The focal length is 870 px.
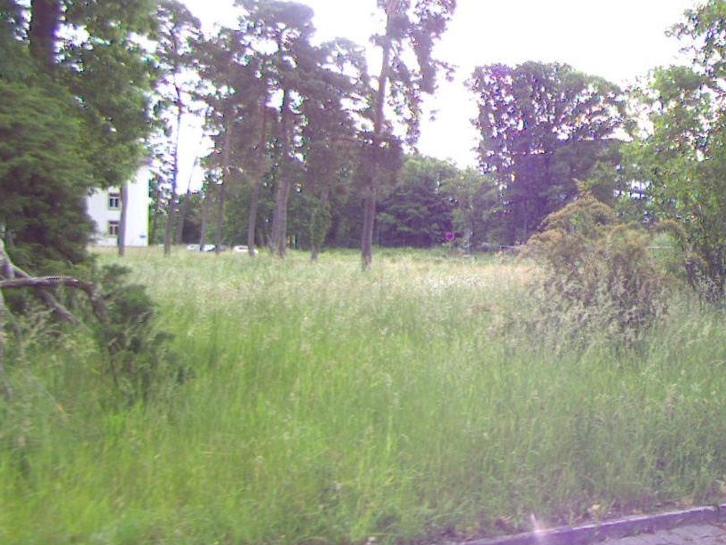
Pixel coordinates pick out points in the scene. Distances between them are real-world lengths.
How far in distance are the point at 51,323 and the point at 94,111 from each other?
21.5 meters

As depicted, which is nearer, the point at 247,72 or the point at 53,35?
the point at 53,35

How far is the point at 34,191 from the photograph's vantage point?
10.8 m

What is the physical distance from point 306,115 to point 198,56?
1034cm

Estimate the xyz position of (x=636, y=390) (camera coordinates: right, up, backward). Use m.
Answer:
(1.95, -0.81, -6.02)

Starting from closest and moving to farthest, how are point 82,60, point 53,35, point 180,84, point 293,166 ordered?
1. point 82,60
2. point 53,35
3. point 293,166
4. point 180,84

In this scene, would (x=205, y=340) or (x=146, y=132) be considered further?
(x=146, y=132)

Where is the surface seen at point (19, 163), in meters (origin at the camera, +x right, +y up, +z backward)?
(-3.52, 1.11, -10.13)

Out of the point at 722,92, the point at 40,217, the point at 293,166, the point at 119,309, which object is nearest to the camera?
the point at 119,309

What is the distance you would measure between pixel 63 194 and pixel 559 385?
23.8 ft

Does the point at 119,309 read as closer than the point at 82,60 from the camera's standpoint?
Yes

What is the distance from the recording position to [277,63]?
61356 millimetres

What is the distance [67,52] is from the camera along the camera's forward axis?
107 ft

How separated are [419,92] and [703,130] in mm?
26090

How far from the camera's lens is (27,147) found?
1023 centimetres

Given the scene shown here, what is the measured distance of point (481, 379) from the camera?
5761 millimetres

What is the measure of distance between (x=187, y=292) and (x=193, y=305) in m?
0.45

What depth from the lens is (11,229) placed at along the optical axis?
1054 centimetres

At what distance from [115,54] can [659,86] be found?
20.3 metres

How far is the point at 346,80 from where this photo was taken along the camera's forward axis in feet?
224

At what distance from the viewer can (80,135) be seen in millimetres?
33813

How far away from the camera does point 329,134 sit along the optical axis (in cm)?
7352

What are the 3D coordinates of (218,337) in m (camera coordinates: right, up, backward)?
(-1.40, -0.63, -9.28)
